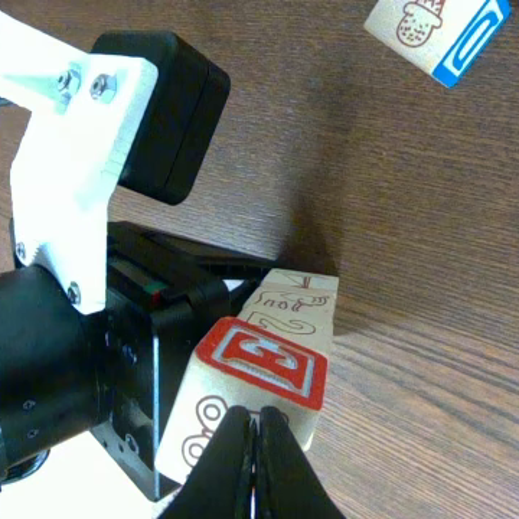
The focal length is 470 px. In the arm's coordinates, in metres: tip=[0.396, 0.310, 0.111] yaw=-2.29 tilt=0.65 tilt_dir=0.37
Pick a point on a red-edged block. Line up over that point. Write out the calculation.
Red-edged block: at (244, 351)
Going straight down, the gripper lands at: (303, 391)
Offset right in the image ≈ -0.018 m
Offset up in the image ≈ 0.007 m
Image right, in the arm's axes = (cos(yaw), sin(yaw)) = (cos(-2.29), sin(-2.29)) = (-0.659, -0.752)
Image up, in the arm's axes = (-sin(yaw), cos(yaw)) = (0.752, -0.659)
Move = offset right · image right + offset up · image up = -0.018 · (-0.659, -0.752) + 0.007 · (0.752, -0.659) = (0.017, 0.009) m
Target = tip + move = (0.396, 0.310) + (0.017, 0.009) = (0.413, 0.319) m
Length of the move = √(0.017² + 0.009²) = 0.019 m
Lined up before the move (within 0.02 m)? 0.019 < 0.02, so yes
